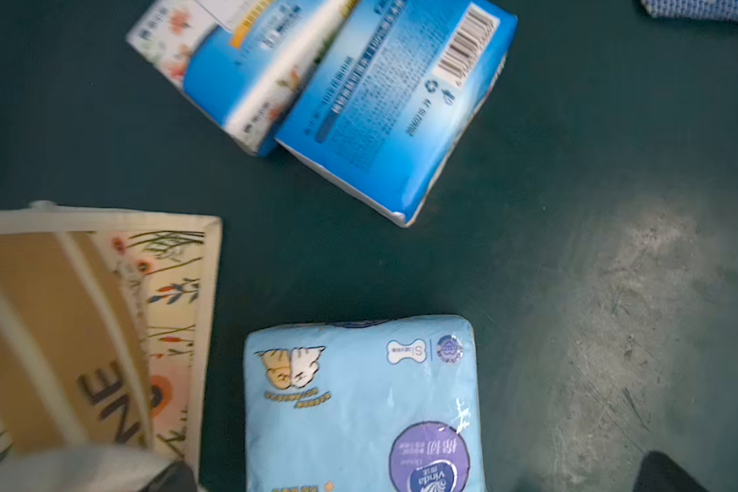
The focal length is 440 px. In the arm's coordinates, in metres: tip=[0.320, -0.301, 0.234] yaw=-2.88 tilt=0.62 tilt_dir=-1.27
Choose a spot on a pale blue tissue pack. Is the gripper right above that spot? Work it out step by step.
Pale blue tissue pack: pixel (365, 416)
Going straight down, the gripper lands at: (422, 340)
Gap right in the image ≈ -0.033 m
Gap up in the image ≈ -0.039 m
Image right, in the arm's axes = (cos(yaw), sin(yaw)) = (cos(-2.88), sin(-2.88)) = (-0.966, -0.259)
Image up, in the arm's axes = (-sin(yaw), cos(yaw)) = (0.259, -0.966)
Move = gap right × image right + gap up × image up = -0.033 × (-0.966, -0.259) + (-0.039) × (0.259, -0.966) = (0.022, 0.046) m
Target = tip + move = (0.320, -0.301) + (0.022, 0.046) = (0.342, -0.255) m
Length of the move = √(0.022² + 0.046²) = 0.051 m
Lined up (within 0.02 m)? 0.051 ≥ 0.02, so no
